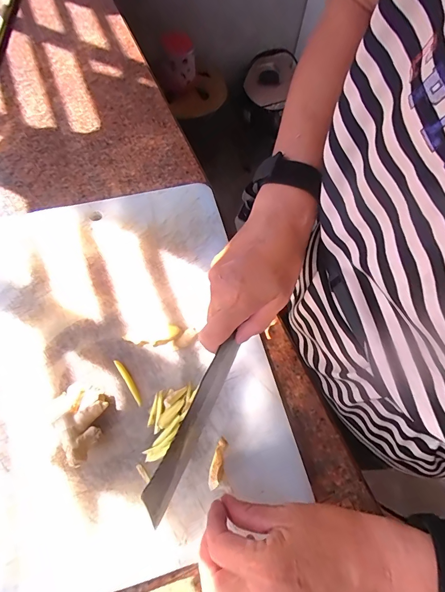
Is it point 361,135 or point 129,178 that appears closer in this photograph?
point 361,135

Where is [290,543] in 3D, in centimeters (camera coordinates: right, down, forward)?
(4.5, 16.4, 22.9)

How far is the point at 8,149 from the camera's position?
51.1 centimetres

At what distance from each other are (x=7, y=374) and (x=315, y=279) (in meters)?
0.319

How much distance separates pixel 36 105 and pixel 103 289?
1.220 feet

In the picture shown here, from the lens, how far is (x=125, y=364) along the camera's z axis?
358 millimetres

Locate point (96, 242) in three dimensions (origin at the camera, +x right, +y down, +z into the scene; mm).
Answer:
(-153, -65, 420)

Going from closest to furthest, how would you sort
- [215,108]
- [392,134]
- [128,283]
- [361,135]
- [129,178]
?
[392,134] → [361,135] → [128,283] → [129,178] → [215,108]

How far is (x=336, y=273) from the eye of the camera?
0.287m

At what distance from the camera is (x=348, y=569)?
0.221 meters

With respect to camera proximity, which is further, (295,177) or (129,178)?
(129,178)

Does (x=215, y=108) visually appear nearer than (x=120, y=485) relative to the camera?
No

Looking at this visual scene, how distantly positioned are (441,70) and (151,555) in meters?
0.392

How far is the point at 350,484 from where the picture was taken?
0.332 m

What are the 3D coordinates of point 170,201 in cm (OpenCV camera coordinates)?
(-6.7, -12.2, 44.9)

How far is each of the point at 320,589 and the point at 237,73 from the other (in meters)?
1.581

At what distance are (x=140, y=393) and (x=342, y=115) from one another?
298mm

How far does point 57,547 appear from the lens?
0.289m

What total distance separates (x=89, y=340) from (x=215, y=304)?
160 mm

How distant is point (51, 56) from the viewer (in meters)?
0.613

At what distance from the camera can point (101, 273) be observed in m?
0.404

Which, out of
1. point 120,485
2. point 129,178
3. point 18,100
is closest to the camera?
point 120,485

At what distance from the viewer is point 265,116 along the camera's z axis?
1.600m
